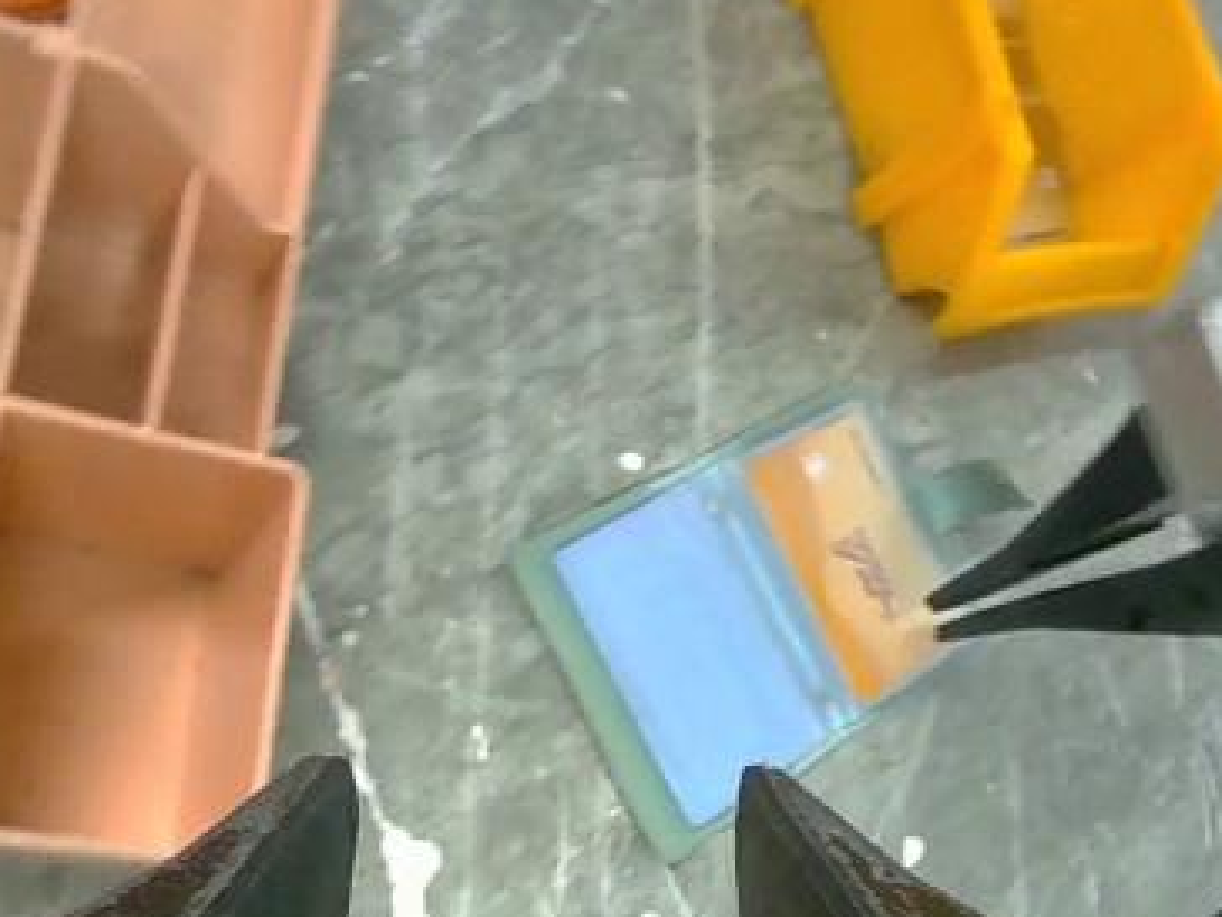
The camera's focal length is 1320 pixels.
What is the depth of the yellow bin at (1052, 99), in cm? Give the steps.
Actual size ≈ 13.0 cm
Edges: (843, 115), (1191, 4)
Size in the image = √((1191 − 843)² + (115 − 4)²) = 365 px
Distance = focal length × actual size ÷ size in the image = 1320 × 13.0 ÷ 365 = 47.0 cm
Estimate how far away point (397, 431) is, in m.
0.39
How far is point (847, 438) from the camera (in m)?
0.44
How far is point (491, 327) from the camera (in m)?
0.41
